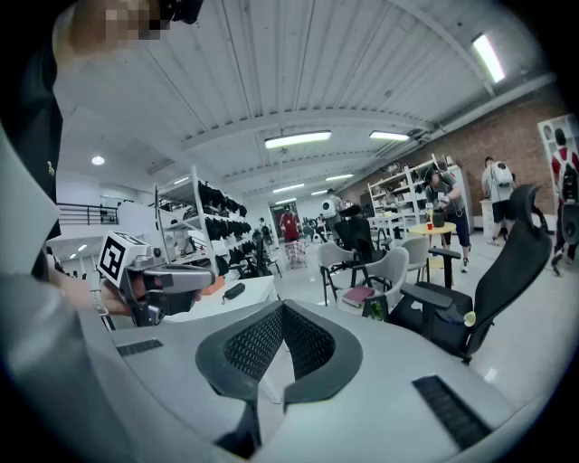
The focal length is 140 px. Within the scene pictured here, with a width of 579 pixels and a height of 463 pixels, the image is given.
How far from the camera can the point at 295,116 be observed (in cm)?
183.7

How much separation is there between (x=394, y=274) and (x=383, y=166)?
517.7 centimetres

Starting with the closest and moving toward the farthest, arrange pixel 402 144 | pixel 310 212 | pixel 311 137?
1. pixel 311 137
2. pixel 402 144
3. pixel 310 212

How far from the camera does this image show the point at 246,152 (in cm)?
274.5

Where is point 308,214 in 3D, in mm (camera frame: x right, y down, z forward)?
(806, -697, 5384)

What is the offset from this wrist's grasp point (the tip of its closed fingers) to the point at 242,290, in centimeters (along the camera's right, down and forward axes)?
(-30.4, 34.5, 75.5)

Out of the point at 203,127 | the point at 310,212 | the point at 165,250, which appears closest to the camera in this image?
the point at 165,250

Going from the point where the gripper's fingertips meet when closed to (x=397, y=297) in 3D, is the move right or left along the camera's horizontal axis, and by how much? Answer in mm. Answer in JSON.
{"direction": "right", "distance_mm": 666}

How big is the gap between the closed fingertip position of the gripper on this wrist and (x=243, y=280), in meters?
1.121

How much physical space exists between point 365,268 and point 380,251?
689mm

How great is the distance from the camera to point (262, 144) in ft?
8.552

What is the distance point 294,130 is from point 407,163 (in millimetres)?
3805

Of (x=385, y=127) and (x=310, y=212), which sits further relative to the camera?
(x=310, y=212)

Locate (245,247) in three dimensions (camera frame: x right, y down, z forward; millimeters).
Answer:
(-806, 289, 2538)

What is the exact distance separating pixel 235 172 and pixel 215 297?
3615mm

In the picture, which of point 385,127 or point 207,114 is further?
point 385,127

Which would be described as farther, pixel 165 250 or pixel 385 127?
pixel 385 127

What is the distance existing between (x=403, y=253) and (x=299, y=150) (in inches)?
134.24

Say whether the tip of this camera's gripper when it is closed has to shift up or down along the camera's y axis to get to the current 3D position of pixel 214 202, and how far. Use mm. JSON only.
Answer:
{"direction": "up", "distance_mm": 453}

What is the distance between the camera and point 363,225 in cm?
145.1

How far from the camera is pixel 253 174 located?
12.351 feet

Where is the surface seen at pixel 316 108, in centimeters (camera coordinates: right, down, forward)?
(48.4, -210.8, 184.3)

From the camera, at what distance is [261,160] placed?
3321mm

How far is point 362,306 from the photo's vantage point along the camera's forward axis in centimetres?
84.2

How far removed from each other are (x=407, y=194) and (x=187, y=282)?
5.123 meters

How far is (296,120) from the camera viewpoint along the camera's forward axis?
1847 mm

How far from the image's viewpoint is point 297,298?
2.010 m
